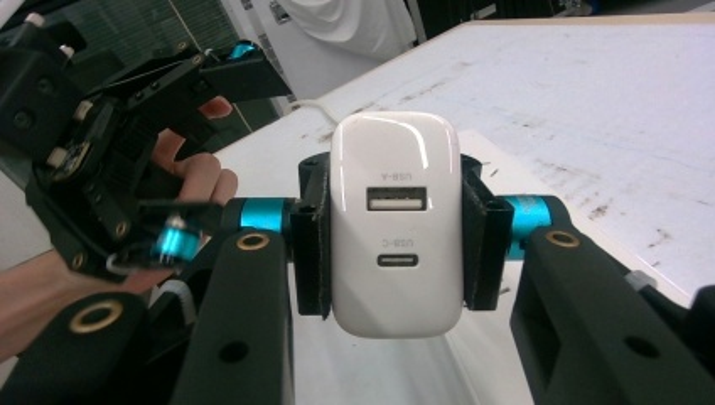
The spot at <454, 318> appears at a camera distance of 96 millimeters.
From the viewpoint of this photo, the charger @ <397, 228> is 97 millimeters away.
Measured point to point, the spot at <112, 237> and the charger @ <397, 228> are 121 millimeters apart.
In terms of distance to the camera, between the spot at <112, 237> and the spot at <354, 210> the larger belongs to the spot at <112, 237>.
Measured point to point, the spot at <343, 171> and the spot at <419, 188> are 21 millimeters apart.
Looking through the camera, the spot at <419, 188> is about 97 millimeters away.
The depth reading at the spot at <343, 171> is 98 millimeters.
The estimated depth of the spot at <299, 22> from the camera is 1671 millimeters.
